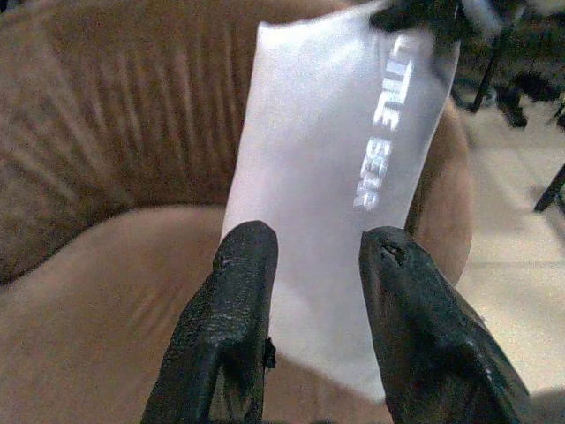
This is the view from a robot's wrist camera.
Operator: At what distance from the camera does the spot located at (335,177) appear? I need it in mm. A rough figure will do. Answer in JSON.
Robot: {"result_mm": 387}
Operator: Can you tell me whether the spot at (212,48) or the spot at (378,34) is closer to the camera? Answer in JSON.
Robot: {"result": "spot at (378,34)"}
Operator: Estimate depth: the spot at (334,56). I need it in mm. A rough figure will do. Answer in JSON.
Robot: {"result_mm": 384}
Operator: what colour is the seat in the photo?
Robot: the seat is brown.
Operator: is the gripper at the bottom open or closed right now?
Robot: it's open
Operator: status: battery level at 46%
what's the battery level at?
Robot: the battery level is at 46%.
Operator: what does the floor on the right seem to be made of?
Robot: pale tiles
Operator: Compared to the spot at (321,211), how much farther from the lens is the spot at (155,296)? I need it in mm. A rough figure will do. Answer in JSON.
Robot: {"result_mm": 167}
